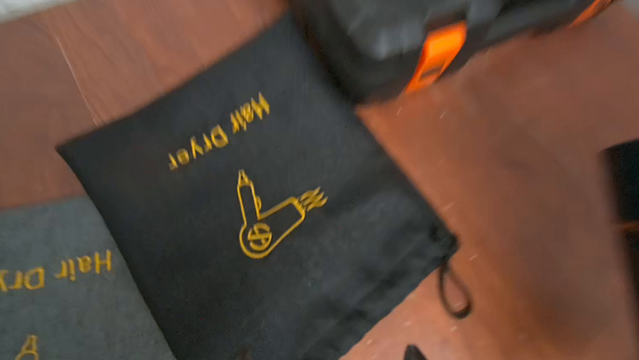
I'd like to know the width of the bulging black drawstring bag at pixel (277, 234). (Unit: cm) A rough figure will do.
21 centimetres, roughly.
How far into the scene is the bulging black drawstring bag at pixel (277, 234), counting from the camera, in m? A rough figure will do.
That's 0.23 metres.
